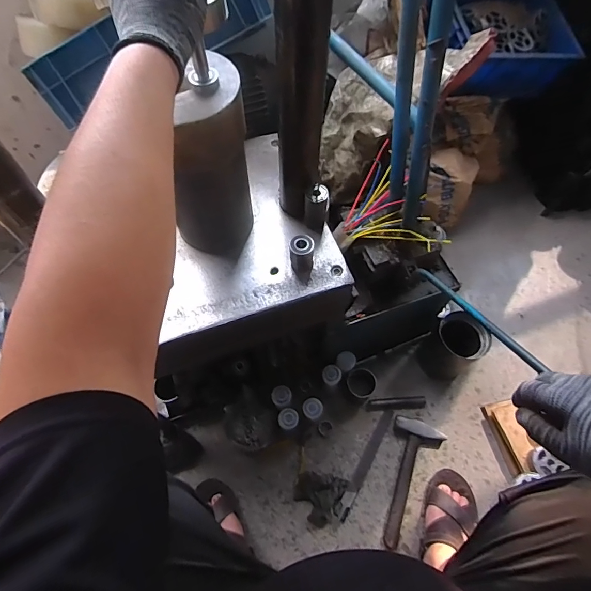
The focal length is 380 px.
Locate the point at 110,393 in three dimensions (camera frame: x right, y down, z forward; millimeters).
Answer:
(-104, 55, 217)

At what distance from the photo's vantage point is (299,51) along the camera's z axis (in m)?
0.453

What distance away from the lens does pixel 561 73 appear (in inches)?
42.20

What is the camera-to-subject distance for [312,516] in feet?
2.785

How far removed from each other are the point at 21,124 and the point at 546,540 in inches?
50.88

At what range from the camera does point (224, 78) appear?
18.39 inches

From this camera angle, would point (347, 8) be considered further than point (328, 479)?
Yes

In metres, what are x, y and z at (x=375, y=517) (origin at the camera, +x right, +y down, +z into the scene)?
(0.177, 0.492, 0.851)

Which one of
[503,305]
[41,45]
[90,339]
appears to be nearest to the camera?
[90,339]

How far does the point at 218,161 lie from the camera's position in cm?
49.6

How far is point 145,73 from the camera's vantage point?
298 millimetres

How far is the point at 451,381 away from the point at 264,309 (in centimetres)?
62.7

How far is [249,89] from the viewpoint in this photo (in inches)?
31.97

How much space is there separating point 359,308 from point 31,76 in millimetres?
720

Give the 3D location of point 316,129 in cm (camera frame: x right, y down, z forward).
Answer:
(3.1, -23.8, 55.1)

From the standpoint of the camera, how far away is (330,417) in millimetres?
932

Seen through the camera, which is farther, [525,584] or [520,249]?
[520,249]

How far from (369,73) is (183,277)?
0.486 m

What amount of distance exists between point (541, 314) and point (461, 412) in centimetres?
38.5

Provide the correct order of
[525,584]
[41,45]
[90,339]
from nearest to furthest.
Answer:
[90,339]
[525,584]
[41,45]

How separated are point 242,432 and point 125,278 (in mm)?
729

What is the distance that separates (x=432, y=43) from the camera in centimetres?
46.9

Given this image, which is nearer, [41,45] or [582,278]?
[41,45]
